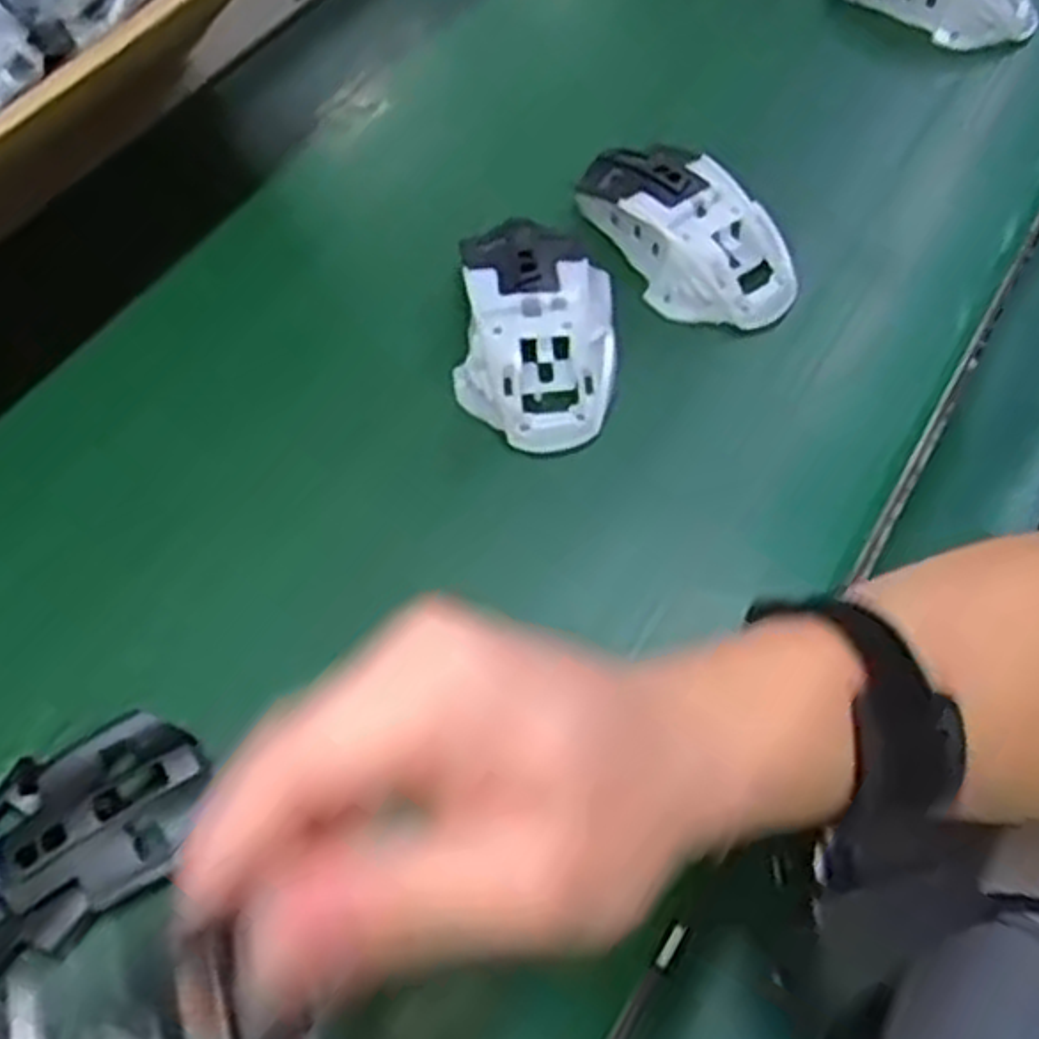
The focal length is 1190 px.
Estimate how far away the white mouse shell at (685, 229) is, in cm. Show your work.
Edge pixels: (617, 148), (752, 333)
Physical size: about 10.3 cm
Apparent size = sqrt((752 - 617)^2 + (333 - 148)^2) = 229 px
Depth = focal length * physical size / apparent size = 1190 * 10.3 / 229 = 53.5 cm
